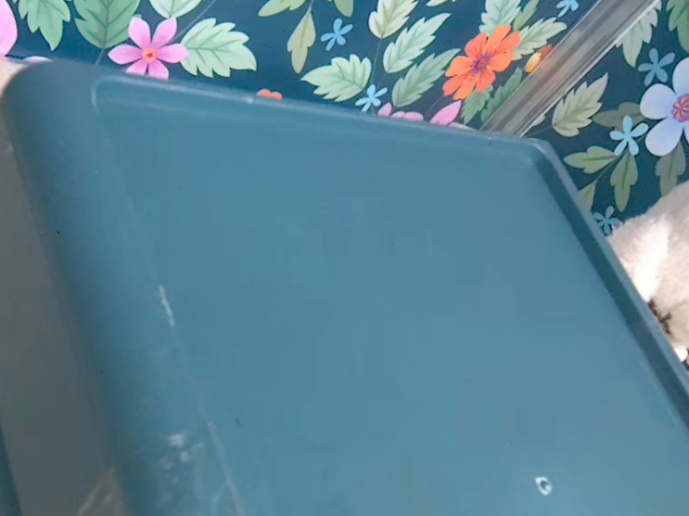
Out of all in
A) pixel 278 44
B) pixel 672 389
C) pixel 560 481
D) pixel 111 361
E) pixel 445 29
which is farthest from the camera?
pixel 445 29

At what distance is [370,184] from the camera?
6.30 inches

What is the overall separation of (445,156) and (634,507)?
102 mm

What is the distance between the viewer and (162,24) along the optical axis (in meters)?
0.504

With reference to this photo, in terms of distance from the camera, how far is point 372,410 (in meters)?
0.120

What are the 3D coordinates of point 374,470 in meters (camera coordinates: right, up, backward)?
(0.005, -0.037, -0.111)

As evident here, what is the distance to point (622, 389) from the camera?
0.590 feet

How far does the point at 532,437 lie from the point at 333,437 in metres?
0.058

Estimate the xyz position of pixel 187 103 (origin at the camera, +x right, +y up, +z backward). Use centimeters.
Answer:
(-3.4, 2.9, -13.4)

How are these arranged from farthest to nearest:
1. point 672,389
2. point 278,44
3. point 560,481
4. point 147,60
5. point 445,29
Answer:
1. point 445,29
2. point 278,44
3. point 147,60
4. point 672,389
5. point 560,481

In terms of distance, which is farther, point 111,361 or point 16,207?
point 16,207

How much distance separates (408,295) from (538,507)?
5.2 cm

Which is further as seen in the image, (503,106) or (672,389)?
(503,106)

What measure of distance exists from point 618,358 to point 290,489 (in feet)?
0.416

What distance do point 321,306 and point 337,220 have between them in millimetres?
24

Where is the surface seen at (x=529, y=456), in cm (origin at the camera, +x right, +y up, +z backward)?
(4.1, -4.3, -14.0)

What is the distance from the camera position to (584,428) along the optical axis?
15.9 centimetres

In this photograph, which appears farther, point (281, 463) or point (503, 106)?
point (503, 106)

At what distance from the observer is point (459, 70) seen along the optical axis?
722mm

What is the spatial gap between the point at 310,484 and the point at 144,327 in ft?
0.122

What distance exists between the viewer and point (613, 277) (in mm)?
208

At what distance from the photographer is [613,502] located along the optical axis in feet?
0.492

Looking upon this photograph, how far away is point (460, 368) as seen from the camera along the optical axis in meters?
0.143
